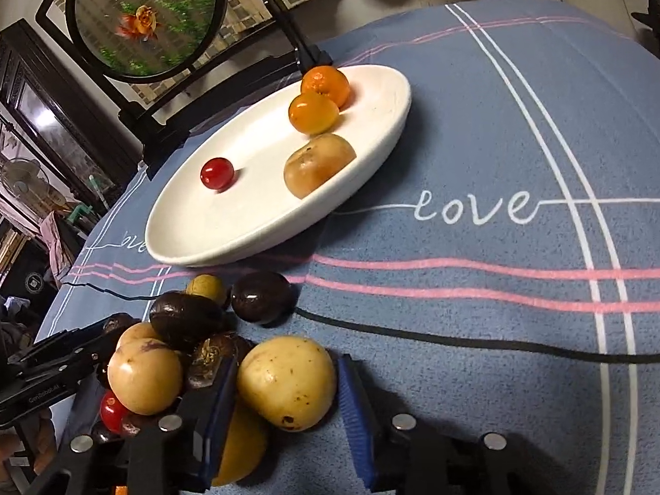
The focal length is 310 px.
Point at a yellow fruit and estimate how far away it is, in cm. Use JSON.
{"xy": [285, 378], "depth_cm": 10.6}
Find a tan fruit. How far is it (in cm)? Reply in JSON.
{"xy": [324, 153], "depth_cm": 15.6}
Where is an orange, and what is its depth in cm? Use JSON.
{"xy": [324, 80], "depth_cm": 23.1}
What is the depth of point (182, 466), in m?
0.064
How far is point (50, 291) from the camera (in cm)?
301.0
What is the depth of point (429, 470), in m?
0.057
